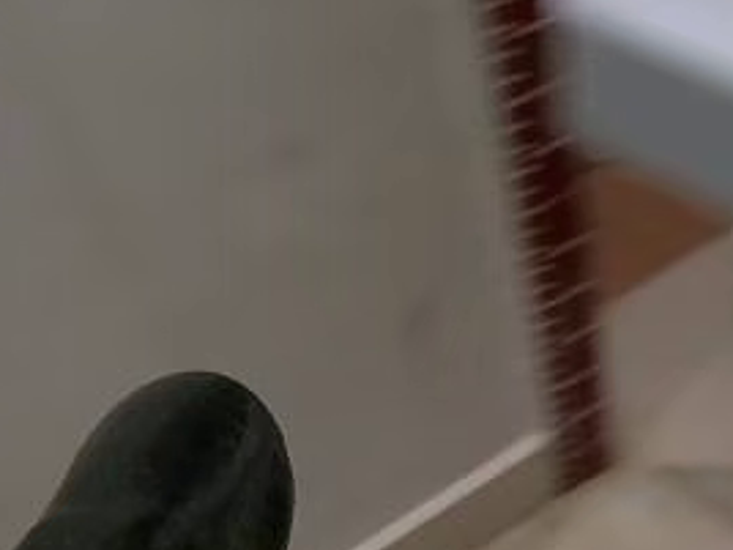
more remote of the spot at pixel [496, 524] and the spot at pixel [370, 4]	The spot at pixel [496, 524].
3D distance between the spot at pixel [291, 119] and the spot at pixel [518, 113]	167 mm.
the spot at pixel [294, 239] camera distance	811 mm.
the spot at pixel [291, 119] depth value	786 mm.
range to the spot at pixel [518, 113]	832 mm.
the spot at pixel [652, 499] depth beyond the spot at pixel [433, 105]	208 mm.
